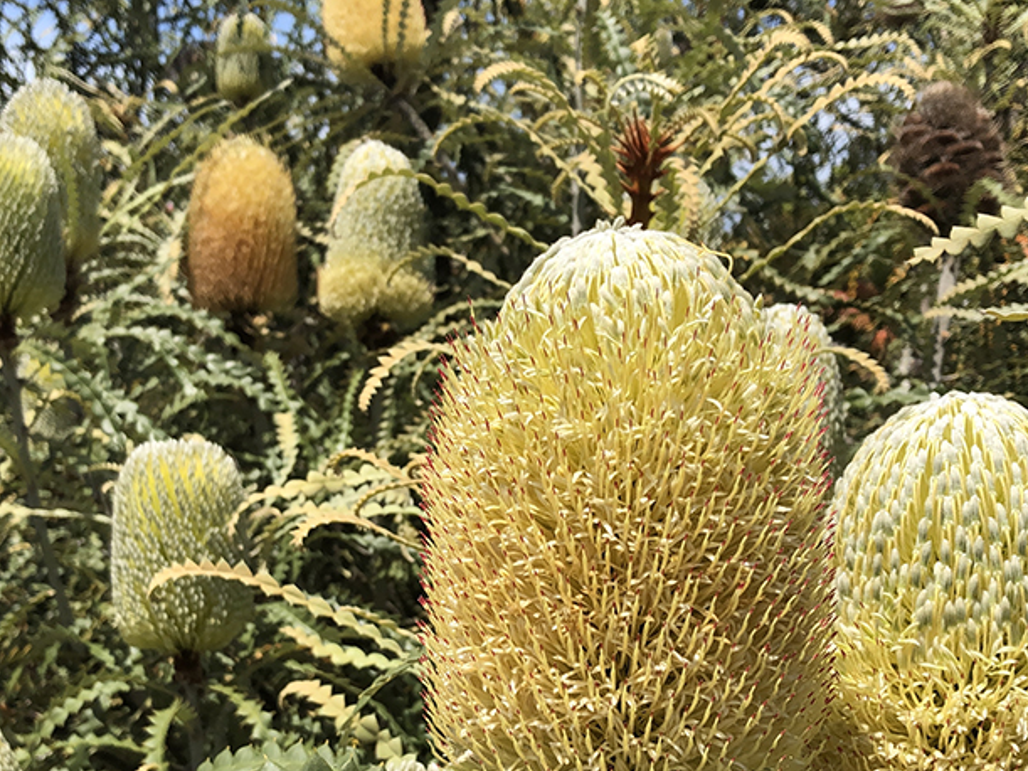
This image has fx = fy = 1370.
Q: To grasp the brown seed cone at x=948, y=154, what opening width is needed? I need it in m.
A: approximately 0.076 metres
